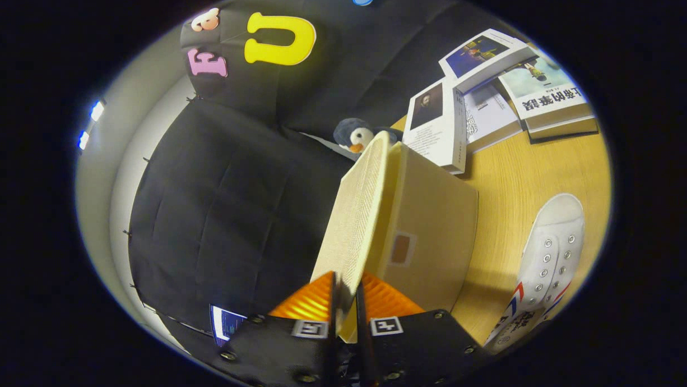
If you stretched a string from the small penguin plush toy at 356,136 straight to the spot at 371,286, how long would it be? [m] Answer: 0.387 meters
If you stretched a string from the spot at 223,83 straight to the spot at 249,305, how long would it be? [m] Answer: 1.558 meters
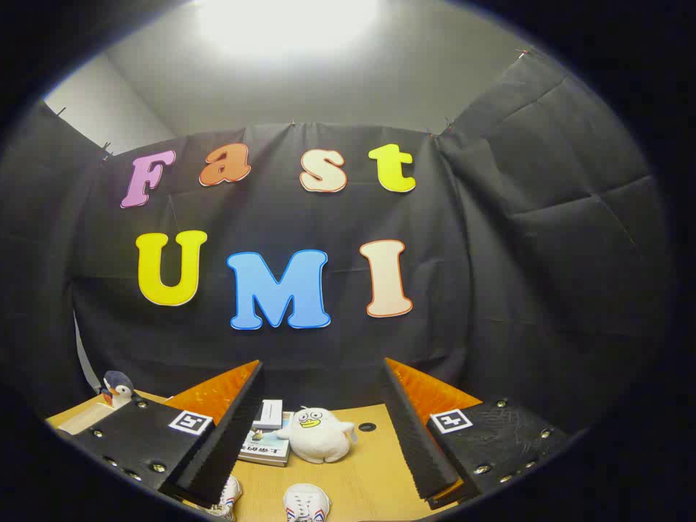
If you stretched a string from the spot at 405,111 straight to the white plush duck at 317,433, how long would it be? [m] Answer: 2.850 meters
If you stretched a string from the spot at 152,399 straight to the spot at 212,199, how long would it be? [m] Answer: 1.004 meters
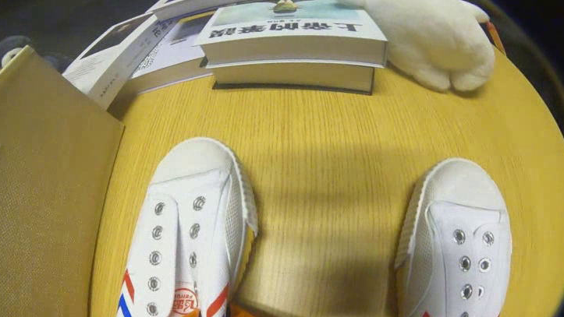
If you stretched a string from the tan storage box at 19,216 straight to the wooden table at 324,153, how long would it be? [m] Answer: 0.251 meters
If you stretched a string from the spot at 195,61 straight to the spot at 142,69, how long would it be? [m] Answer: 0.081 meters
